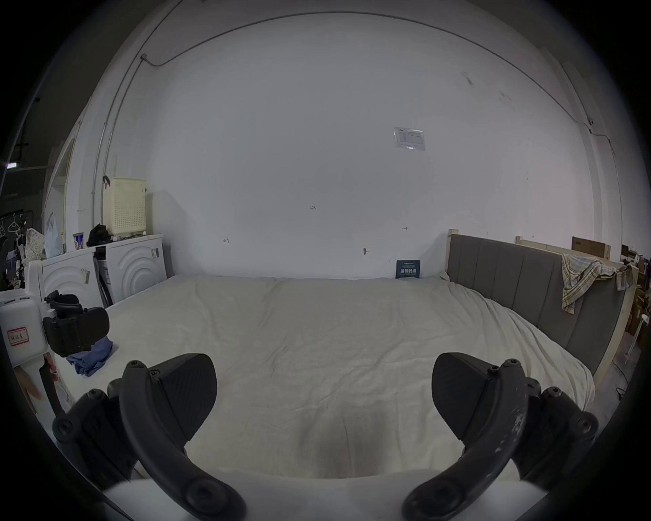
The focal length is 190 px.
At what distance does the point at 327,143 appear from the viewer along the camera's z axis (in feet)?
3.662

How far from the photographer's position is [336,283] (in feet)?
3.674

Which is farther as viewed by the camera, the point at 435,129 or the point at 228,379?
the point at 435,129

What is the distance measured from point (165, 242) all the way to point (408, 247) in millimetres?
1979

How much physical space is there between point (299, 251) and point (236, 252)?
47.0 cm

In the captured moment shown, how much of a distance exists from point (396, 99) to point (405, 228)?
3.178ft

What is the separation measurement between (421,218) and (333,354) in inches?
42.36

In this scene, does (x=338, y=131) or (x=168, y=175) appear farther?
(x=168, y=175)

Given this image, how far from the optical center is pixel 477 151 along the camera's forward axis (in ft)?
3.385

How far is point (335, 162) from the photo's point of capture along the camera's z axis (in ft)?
3.742

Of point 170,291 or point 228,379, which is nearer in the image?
point 228,379

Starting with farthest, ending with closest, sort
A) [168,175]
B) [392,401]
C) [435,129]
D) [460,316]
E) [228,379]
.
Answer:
1. [168,175]
2. [435,129]
3. [460,316]
4. [228,379]
5. [392,401]

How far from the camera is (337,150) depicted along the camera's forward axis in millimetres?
1123

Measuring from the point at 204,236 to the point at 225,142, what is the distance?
73.4 cm

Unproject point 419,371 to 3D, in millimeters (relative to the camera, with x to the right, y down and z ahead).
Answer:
(236, 278, 396)

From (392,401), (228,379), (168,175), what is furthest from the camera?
(168,175)

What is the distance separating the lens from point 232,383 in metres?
0.362

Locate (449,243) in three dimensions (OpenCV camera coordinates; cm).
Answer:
(81.9, -11.7, 110.8)

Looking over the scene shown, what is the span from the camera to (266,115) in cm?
108.5

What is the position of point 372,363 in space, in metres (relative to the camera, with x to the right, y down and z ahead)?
(0.121, 0.268, 0.451)

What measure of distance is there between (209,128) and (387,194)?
4.807 ft

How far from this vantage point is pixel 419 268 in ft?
4.060

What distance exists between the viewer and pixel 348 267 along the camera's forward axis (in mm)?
1264
